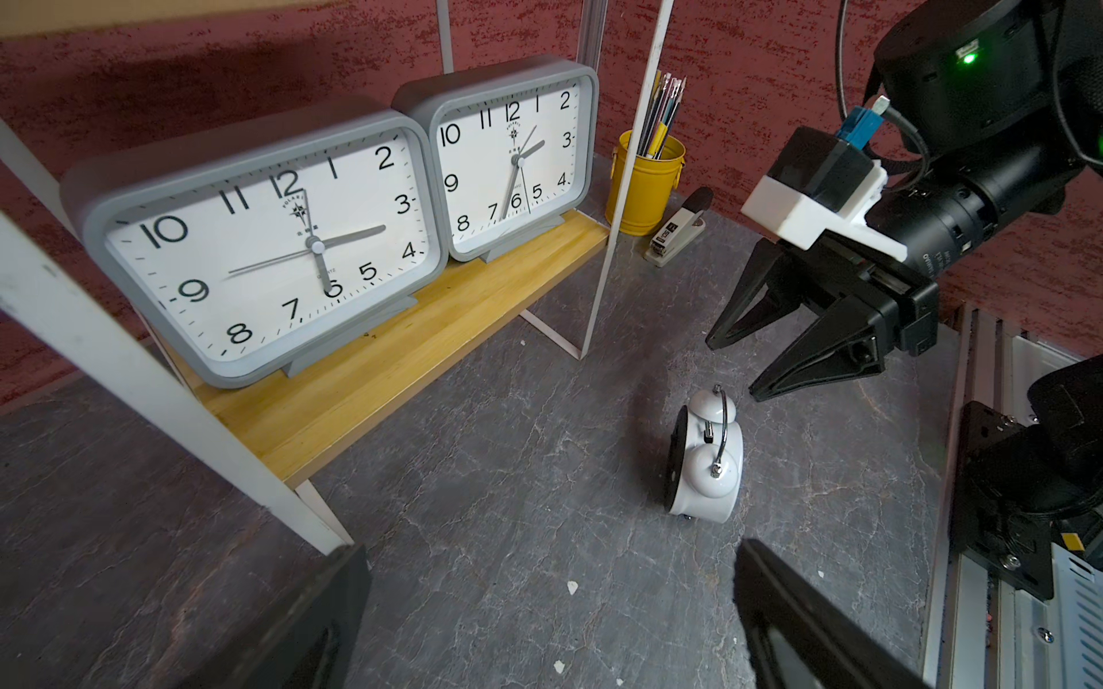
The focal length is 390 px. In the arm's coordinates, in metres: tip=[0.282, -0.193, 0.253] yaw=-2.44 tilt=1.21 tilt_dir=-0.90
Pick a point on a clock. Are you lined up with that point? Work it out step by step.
Clock: pixel (262, 233)
Going straight down, the gripper lands at: (519, 661)
Offset right in the picture: about -0.135 m
Offset up in the picture: about 0.132 m
Picture right, in the arm's axes = (cos(yaw), sin(yaw)) = (cos(-2.44), sin(-2.44)) = (-0.764, -0.645)
Picture up, in the arm's axes = (-sin(yaw), cos(yaw)) = (0.645, -0.764)
Move = offset right * picture right + offset up * picture up = -0.135 * (-0.764, -0.645) + 0.132 * (0.645, -0.764) = (0.188, -0.014) m
Target = tip + move = (0.282, -0.193) + (0.188, -0.014) = (0.470, -0.207) m
Distance to move = sqrt(0.188^2 + (-0.014)^2) = 0.189 m
Lined up (within 0.02 m)? 0.189 >= 0.02, so no
